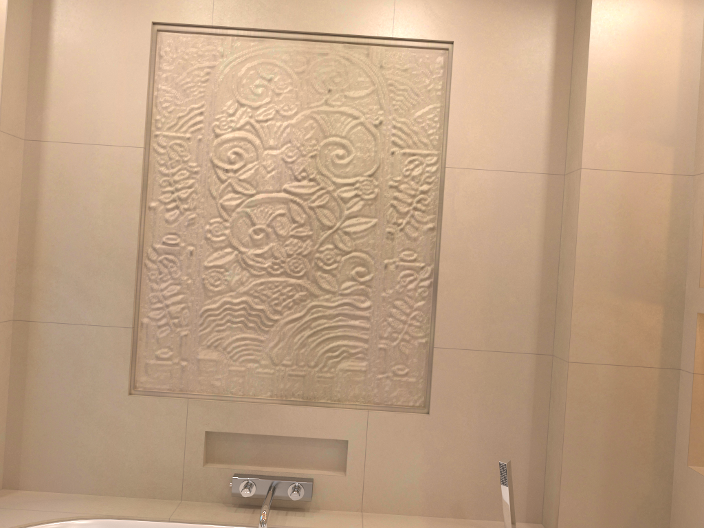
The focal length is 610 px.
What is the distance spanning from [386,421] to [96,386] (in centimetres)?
104

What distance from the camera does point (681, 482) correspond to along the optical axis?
1959mm

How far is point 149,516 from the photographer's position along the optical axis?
2.01 metres

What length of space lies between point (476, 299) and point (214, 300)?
934mm

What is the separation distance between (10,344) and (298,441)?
1.08 meters

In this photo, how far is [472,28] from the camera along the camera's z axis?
7.08 feet

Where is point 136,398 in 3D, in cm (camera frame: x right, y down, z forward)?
(-76, 48, 216)

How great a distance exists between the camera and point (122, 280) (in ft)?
7.08

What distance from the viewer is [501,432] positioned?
2.16m

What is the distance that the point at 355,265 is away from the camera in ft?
7.18

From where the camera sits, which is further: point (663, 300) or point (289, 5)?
point (289, 5)

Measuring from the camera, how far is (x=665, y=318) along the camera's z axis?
2010 millimetres

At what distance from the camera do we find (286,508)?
215cm

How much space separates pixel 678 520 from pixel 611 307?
711 mm

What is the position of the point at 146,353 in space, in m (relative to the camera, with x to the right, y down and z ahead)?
(-0.74, 0.32, 2.19)

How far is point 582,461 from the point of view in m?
2.01

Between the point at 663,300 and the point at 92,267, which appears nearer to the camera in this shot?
the point at 663,300

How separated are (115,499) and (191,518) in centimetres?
32

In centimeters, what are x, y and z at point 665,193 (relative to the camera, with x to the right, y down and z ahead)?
(103, -23, 201)

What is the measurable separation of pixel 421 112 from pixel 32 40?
55.1 inches
